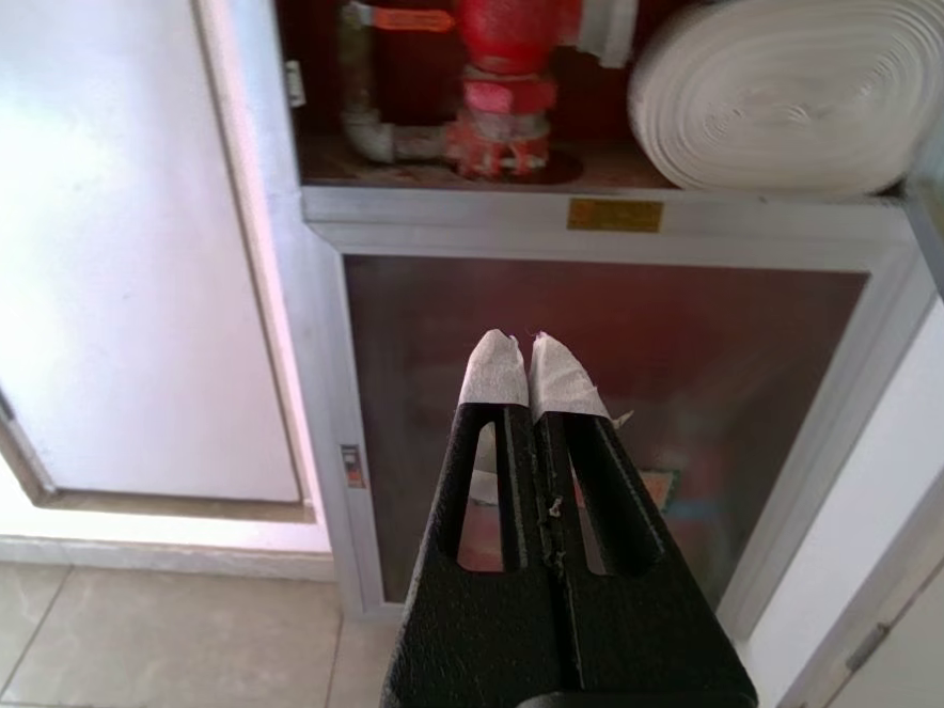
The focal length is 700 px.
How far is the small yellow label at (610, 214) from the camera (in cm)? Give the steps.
Real size ≈ 9.0 cm
Edges: (568, 213), (660, 216)
Size in the image = √((660 - 568)² + (216 - 213)²) = 92 px
Depth = focal length · real size / size in the image = 700 · 9.0 / 92 = 68.5 cm
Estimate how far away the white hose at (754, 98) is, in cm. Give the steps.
Real size ≈ 27.9 cm
Edges: (630, 98), (942, 98)
Size in the image = 942 - 630 = 312 px
Depth = focal length · real size / size in the image = 700 · 27.9 / 312 = 62.6 cm
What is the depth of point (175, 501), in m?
1.375
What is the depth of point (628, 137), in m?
0.776
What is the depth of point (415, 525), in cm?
105.6
